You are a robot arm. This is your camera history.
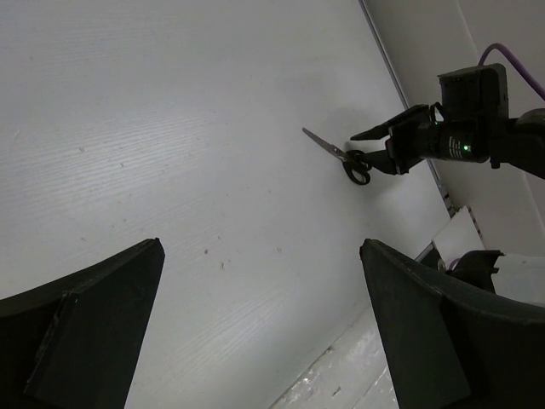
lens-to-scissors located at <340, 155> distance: 57.0 centimeters
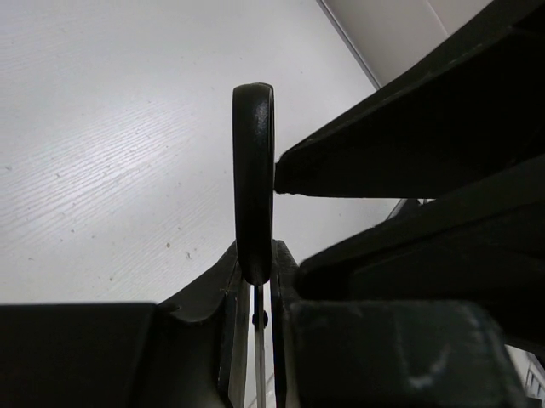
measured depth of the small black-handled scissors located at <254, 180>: 9.3 centimeters
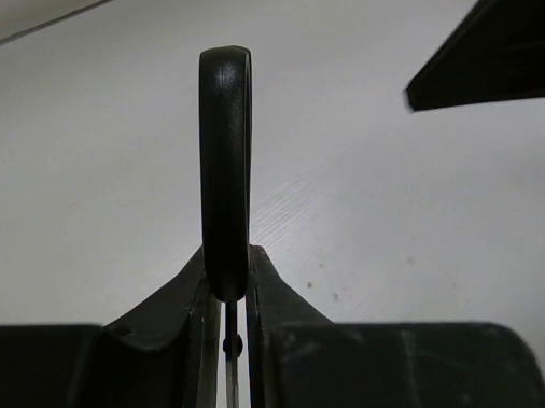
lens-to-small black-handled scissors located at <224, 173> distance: 9.7 centimeters
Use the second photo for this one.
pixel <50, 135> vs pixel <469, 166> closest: pixel <469, 166>
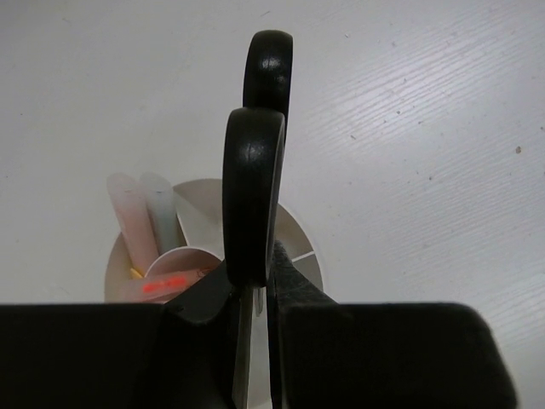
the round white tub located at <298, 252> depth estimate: 20.1 centimeters
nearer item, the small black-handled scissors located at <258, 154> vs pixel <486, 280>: the small black-handled scissors located at <258, 154>
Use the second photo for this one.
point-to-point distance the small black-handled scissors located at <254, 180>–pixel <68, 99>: 37.5 centimeters
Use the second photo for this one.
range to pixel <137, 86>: 41.9 centimeters
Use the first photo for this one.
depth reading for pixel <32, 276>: 29.6 centimeters
